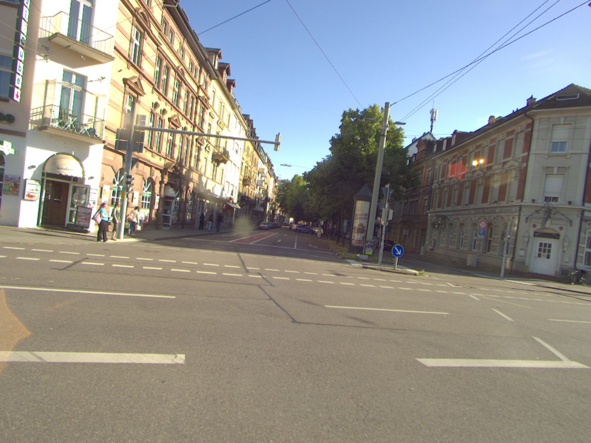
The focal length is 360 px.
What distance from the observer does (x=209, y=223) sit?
3568 cm

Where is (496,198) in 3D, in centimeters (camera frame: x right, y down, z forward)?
(1639, -182, 3036)

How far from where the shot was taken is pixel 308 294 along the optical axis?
331 inches

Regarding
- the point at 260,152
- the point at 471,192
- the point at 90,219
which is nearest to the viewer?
the point at 90,219

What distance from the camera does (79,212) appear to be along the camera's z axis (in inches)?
663

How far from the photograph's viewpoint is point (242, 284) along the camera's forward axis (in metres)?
8.65

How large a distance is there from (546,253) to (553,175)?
16.9 ft

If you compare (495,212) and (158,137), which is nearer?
(158,137)

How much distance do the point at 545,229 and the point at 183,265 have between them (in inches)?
992

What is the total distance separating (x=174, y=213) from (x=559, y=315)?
27295mm

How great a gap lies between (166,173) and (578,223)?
28.2 meters

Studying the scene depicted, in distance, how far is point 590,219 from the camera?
964 inches

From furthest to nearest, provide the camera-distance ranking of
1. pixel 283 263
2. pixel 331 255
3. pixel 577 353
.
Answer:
pixel 331 255 → pixel 283 263 → pixel 577 353

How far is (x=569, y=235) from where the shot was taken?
2445 centimetres

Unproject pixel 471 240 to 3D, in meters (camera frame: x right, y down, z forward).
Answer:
(15.86, 1.71, 33.49)

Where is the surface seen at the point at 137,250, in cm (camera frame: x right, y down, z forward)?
(-567, 101, 1287)

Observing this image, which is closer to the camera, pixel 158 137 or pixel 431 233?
pixel 158 137

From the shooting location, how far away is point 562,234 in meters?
24.6

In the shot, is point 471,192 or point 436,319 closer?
point 436,319

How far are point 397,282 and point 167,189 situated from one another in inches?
779

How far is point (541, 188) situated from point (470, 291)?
16.9m

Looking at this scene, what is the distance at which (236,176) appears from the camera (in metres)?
54.9

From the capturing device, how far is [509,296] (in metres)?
13.2
